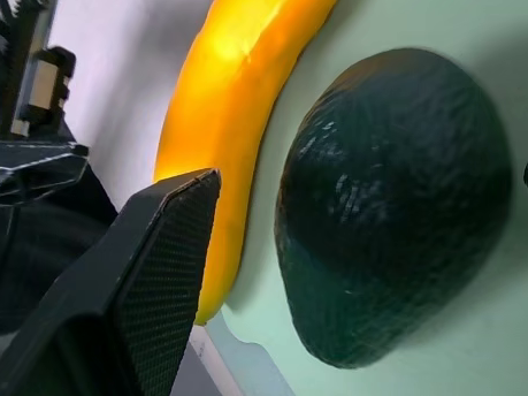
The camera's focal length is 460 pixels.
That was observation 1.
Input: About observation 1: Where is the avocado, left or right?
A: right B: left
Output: A
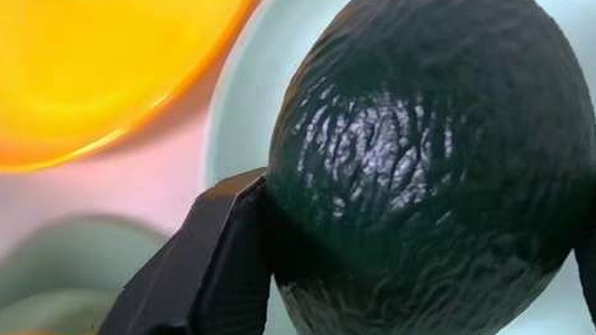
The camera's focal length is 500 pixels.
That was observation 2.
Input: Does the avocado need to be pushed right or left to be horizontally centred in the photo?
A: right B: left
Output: B
